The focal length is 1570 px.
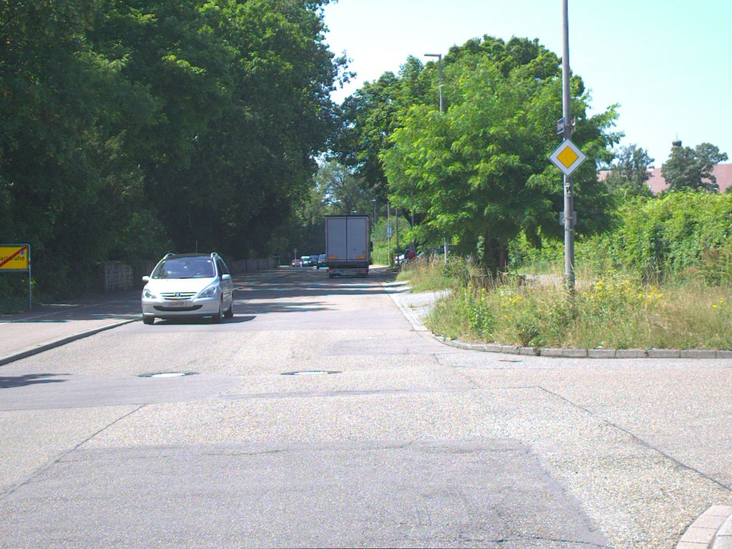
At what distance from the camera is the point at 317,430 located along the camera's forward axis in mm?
12722

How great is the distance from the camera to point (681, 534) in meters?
7.83

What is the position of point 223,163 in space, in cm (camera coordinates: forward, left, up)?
(7373, 668, 520)

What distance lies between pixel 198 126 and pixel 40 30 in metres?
17.2

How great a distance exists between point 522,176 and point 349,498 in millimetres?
32860

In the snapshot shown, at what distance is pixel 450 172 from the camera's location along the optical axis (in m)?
41.5

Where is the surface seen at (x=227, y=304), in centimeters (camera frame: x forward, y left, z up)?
(3455, 305, -66)

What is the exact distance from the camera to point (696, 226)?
38666 mm

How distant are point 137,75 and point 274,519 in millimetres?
46440

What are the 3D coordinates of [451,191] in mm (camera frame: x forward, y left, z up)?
(41521, -2257, 2196)

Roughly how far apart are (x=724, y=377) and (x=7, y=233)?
91.5 ft

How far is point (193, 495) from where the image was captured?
944cm

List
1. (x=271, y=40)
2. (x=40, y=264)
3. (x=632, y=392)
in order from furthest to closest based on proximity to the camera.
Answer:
1. (x=271, y=40)
2. (x=40, y=264)
3. (x=632, y=392)

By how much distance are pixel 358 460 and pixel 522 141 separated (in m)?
31.9

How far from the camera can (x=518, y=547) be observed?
7.74 m

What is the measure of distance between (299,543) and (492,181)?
3328 cm

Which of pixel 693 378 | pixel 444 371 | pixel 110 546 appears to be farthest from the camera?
pixel 444 371

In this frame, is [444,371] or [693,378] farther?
[444,371]

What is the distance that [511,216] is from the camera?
42.0 m

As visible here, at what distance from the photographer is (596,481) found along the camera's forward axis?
9.63 meters

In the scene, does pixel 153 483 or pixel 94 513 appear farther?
pixel 153 483

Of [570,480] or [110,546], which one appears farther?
[570,480]

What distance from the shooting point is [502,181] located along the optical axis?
41476 mm
